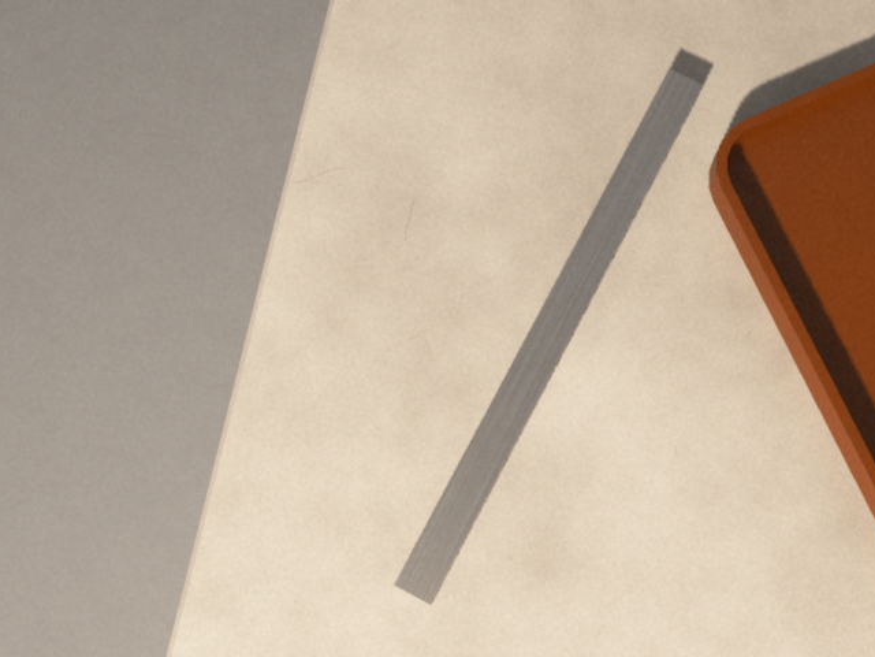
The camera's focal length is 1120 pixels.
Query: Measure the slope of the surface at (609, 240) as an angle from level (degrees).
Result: ~0°
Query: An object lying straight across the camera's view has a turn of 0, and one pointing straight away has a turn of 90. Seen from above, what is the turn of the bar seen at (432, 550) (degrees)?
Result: ~61°
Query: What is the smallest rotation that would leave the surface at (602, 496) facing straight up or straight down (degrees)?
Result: ~0°
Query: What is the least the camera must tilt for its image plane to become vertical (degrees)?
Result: ~77°
